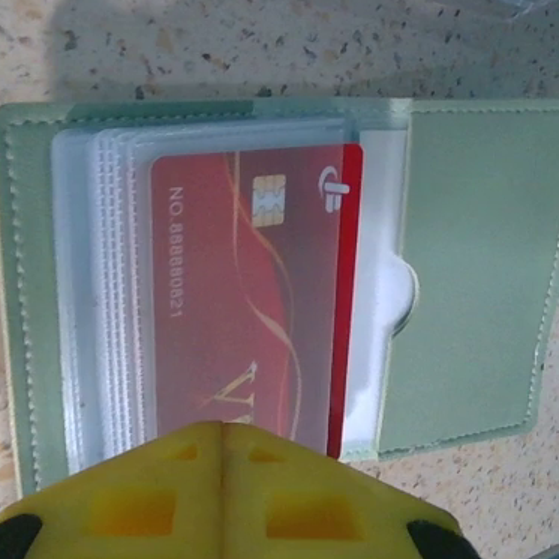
> up or down, gripper frame, gripper line to the red credit card at 245,288, how far
6 millimetres up in the tool frame.
> Tell the distance of the fingers tips to the card holder at 484,288.
110 millimetres from the fingertips.
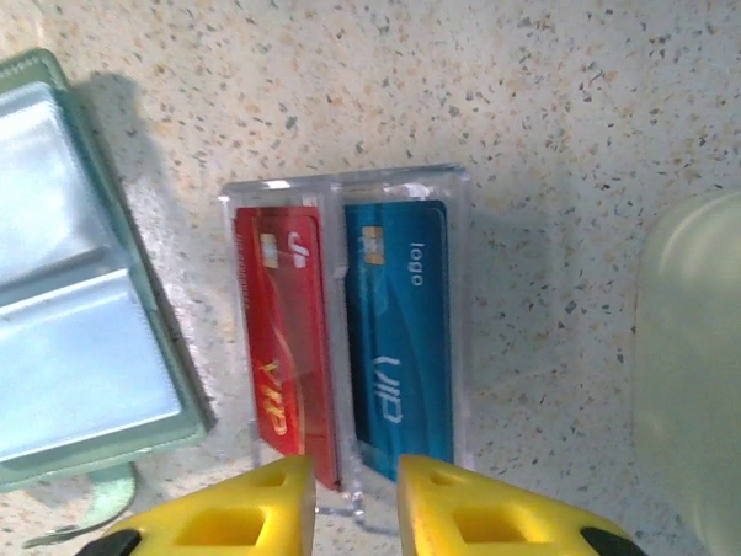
> up or down, gripper frame, gripper line to the blue card at 403,332, how far
5 millimetres up in the tool frame.
> Tell the distance of the fingers tips to the red card at 284,332.
69 millimetres from the fingertips.
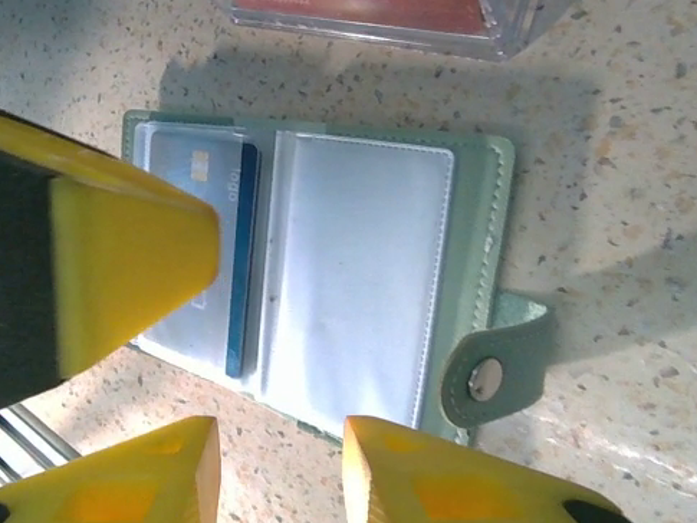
> Tell the distance of the fingers tips to the card holder at 357,259.
86 millimetres from the fingertips.
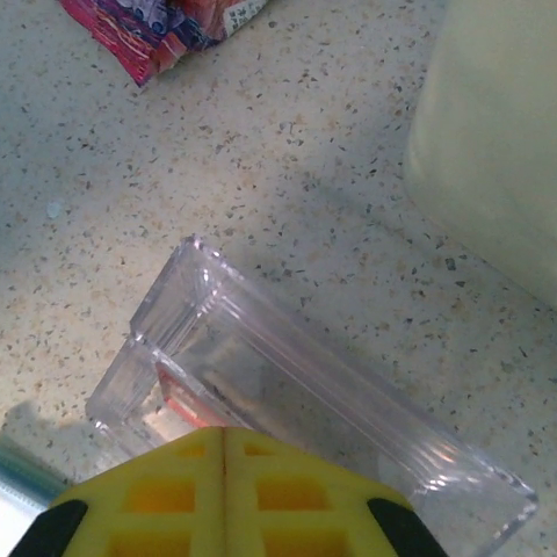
> Tell the distance of the fingers tips to the tall peach slotted block at 507,139.
87 millimetres from the fingertips.
